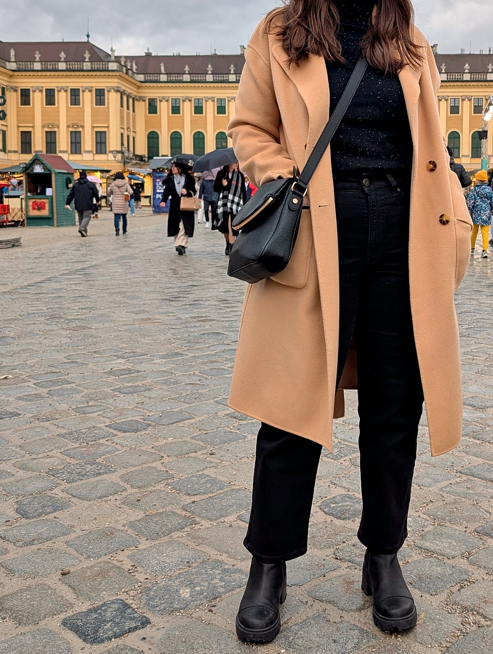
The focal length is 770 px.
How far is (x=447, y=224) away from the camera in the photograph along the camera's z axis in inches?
79.6

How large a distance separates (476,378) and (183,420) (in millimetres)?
2013

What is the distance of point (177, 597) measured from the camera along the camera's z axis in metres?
2.42

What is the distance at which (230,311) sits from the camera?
793 centimetres

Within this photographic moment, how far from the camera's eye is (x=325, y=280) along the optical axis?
1.94 metres

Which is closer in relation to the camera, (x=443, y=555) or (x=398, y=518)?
(x=398, y=518)

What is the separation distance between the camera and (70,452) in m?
3.73

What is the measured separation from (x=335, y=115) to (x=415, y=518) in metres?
1.65

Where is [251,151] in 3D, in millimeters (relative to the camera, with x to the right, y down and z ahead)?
(11, -467, 2014)

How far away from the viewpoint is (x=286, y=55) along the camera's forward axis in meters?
1.98

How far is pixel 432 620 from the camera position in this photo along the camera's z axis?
2.25m

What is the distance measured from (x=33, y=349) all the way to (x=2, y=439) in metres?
2.24

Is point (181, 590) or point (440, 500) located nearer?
point (181, 590)

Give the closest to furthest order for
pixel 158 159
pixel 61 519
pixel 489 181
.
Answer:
pixel 61 519, pixel 489 181, pixel 158 159

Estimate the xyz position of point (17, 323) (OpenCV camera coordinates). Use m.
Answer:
(-2.09, -0.05, 7.31)

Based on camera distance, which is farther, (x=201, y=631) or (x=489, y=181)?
(x=489, y=181)

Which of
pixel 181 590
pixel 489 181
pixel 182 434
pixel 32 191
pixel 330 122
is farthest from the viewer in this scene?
pixel 32 191

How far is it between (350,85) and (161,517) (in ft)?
5.87

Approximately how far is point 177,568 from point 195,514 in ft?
1.36

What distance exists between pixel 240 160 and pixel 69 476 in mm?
1877

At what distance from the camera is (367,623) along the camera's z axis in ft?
7.41

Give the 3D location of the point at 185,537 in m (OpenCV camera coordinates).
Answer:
(-0.21, 0.73, 2.82)

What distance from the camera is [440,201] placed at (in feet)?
6.59
